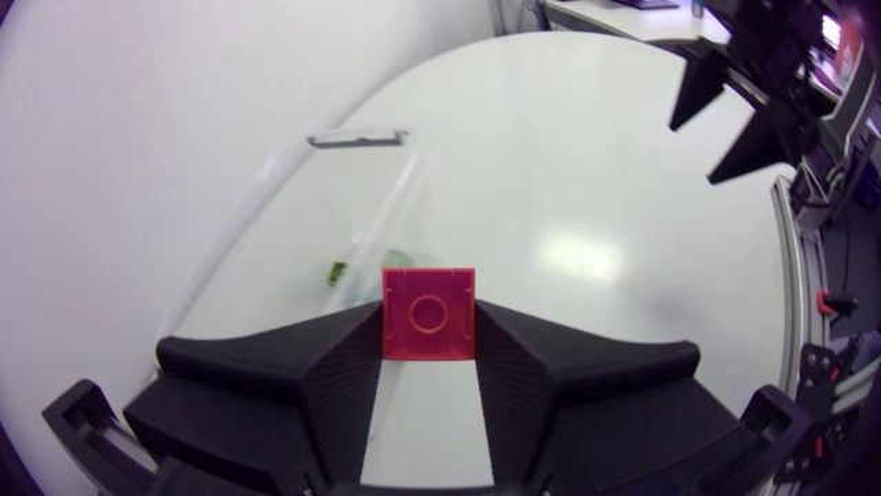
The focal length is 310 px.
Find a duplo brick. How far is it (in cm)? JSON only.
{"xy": [428, 316], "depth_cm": 10.0}
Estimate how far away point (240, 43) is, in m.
0.428
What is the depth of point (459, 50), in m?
0.782
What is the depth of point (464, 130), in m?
0.530
